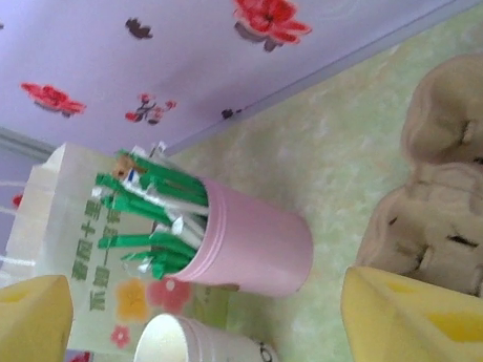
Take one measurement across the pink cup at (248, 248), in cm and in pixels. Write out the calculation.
True size ≈ 9.3 cm
Endpoints: (237, 285), (263, 202)
Size in the image = √((263 − 237)² + (285 − 202)²) = 87 px
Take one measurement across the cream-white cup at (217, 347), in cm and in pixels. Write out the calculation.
True size ≈ 14.7 cm
Endpoints: (137, 347), (271, 347)
Size in the image = 271 − 137 = 134 px
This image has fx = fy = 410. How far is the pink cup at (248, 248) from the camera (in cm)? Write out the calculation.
Distance = focal length × true size / size in the image = 410 × 9.3 / 87 = 43.8 cm
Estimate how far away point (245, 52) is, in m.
0.58
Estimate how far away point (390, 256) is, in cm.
32.3
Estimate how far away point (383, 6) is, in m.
0.48
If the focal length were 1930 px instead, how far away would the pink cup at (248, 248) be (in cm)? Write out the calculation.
Distance = focal length × true size / size in the image = 1930 × 9.3 / 87 = 206.3 cm
